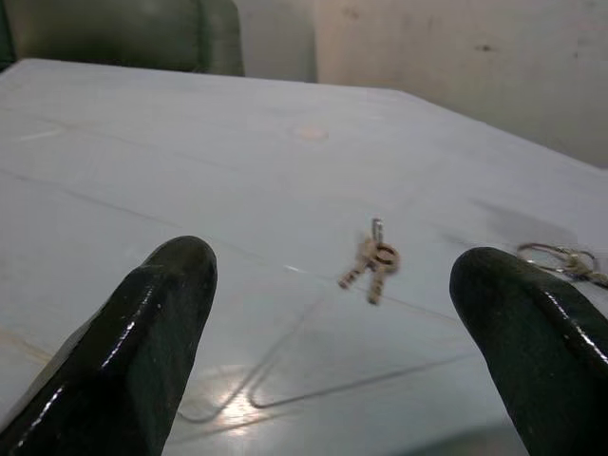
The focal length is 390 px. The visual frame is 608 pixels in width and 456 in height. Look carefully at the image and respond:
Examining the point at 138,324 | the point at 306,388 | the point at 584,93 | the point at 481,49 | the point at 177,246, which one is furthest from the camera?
the point at 481,49

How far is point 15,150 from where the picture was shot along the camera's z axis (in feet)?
1.121

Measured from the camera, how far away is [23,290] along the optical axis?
196mm

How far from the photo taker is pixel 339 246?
10.53 inches

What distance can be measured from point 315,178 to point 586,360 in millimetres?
320

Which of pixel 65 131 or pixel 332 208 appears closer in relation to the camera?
pixel 332 208

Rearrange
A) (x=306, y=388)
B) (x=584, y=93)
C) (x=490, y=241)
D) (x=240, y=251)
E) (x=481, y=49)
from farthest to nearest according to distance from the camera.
(x=481, y=49) → (x=584, y=93) → (x=490, y=241) → (x=240, y=251) → (x=306, y=388)

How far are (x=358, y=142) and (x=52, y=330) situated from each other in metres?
0.397

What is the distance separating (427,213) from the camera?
332mm

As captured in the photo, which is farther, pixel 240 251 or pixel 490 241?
pixel 490 241

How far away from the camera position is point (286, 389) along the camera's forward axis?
0.166 meters

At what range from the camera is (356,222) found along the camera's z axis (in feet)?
0.984

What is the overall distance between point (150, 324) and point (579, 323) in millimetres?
72

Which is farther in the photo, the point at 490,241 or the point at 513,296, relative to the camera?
the point at 490,241

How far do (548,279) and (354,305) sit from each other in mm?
146

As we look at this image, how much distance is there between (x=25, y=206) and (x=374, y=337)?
0.814 feet

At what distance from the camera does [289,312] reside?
0.677 feet

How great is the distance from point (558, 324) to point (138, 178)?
0.322 metres

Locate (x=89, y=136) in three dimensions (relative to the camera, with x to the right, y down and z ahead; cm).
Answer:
(-22.3, -9.2, 39.6)

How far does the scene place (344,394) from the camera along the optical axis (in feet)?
0.545

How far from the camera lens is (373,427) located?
0.507ft

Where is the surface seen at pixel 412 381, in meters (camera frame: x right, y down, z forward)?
(0.048, 0.071, 0.176)

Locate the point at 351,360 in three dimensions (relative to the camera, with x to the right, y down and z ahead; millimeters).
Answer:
(21, 64, 183)
